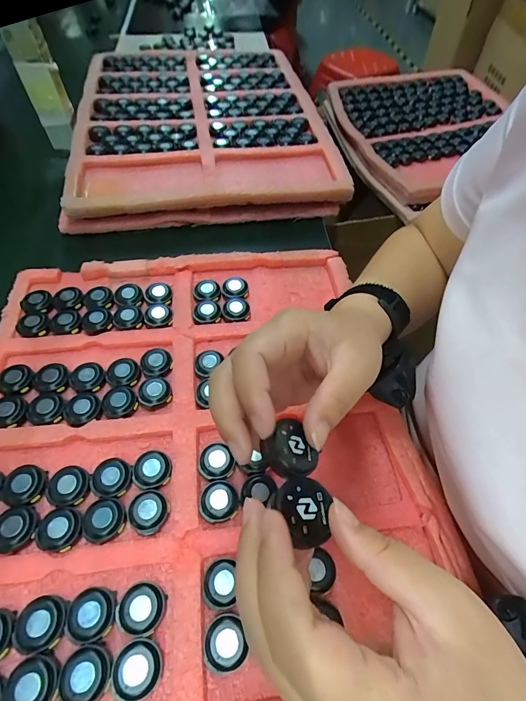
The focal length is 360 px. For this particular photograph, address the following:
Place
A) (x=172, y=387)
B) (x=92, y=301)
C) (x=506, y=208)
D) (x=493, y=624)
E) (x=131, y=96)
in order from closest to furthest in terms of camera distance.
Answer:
(x=493, y=624) < (x=506, y=208) < (x=172, y=387) < (x=92, y=301) < (x=131, y=96)

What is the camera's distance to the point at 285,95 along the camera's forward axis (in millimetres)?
649

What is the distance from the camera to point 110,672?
0.221 metres

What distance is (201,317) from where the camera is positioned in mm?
377

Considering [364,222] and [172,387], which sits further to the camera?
[364,222]

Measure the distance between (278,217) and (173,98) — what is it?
33.6 cm

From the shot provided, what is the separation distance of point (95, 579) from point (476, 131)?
39.73 inches

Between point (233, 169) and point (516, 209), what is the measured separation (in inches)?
15.47

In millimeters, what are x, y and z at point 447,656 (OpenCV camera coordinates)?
(63, 104, 123)

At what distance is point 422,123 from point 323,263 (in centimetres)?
62.4

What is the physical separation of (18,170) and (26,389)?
1.809 feet

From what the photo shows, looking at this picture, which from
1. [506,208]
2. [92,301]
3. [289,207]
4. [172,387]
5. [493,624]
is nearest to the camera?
[493,624]

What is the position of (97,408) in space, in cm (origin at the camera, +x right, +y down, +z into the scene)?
(-14.5, 5.1, 31.7)

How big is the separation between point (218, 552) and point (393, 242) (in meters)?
0.331

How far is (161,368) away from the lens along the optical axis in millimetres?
340

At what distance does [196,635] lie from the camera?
23.2cm

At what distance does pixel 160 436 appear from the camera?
314 millimetres

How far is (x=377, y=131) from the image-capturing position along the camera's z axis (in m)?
0.812

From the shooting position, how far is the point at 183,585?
0.810 ft

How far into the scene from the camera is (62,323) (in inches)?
14.36

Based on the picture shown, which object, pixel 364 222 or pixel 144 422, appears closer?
pixel 144 422

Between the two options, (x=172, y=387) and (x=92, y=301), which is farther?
(x=92, y=301)

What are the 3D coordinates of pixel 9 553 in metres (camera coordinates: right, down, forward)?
(-0.179, 0.144, 0.255)
